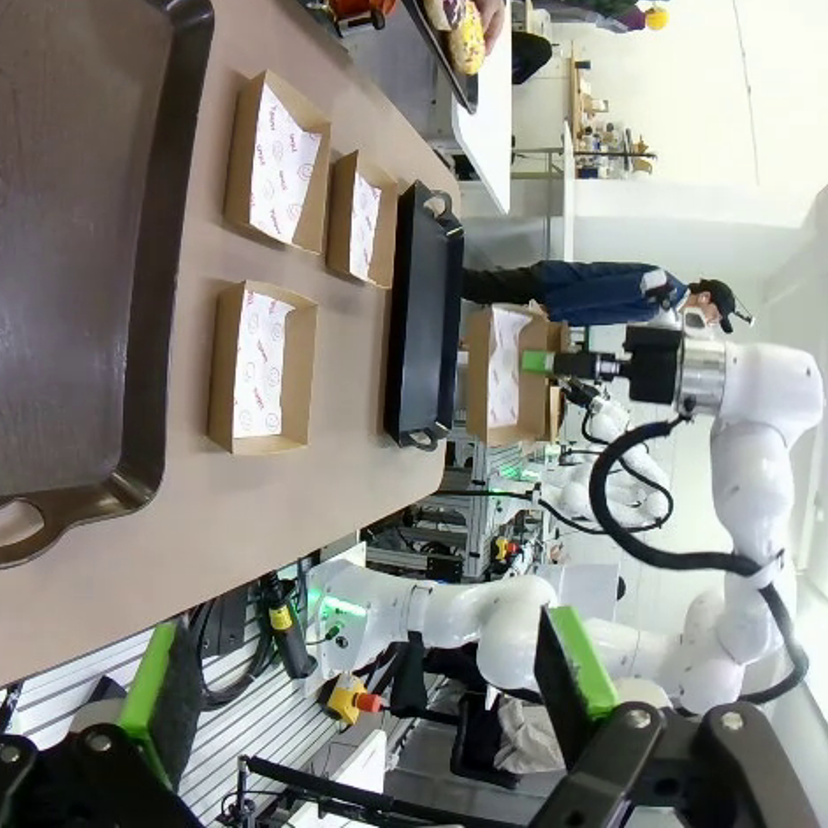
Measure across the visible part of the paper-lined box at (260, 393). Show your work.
Actual size ≈ 15.9 cm
Endpoints: (257, 453), (268, 283)
Size in pixels = √((268 − 257)² + (453 − 283)²) = 170 px
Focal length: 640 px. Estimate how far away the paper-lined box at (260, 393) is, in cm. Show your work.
Distance from the camera = focal length × actual size ÷ size in pixels = 640 × 15.9 ÷ 170 = 59.9 cm
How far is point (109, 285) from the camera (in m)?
0.395
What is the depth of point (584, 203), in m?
4.016
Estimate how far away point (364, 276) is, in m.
0.773
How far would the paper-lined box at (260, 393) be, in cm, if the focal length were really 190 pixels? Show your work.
Distance from the camera = focal length × actual size ÷ size in pixels = 190 × 15.9 ÷ 170 = 17.8 cm
